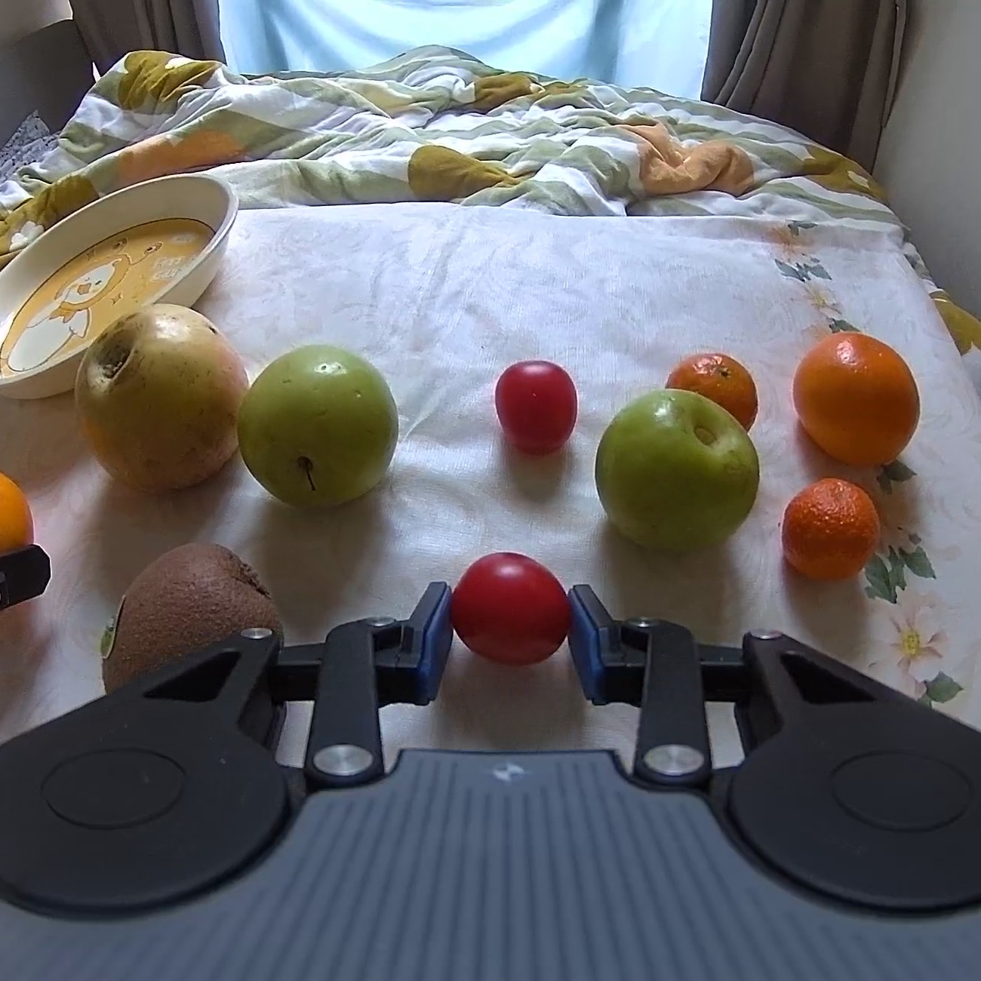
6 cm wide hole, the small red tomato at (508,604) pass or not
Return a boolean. True
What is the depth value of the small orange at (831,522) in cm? It's about 15.7 cm away.
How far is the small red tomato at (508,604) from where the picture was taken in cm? 12.5 cm or so.
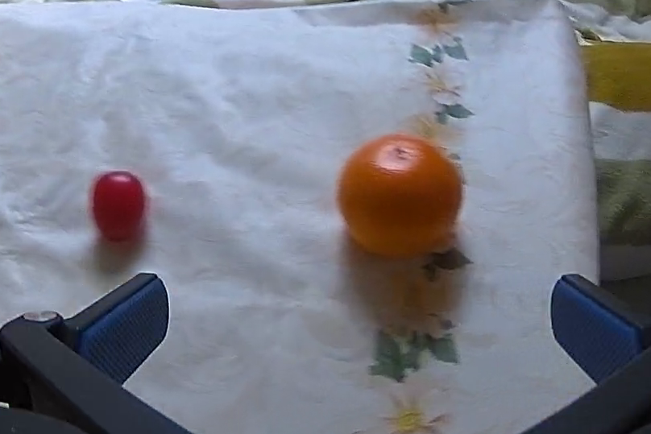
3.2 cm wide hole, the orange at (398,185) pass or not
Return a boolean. False
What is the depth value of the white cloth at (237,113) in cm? It's about 33.0 cm away.
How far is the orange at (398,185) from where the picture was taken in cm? 25.1 cm or so.
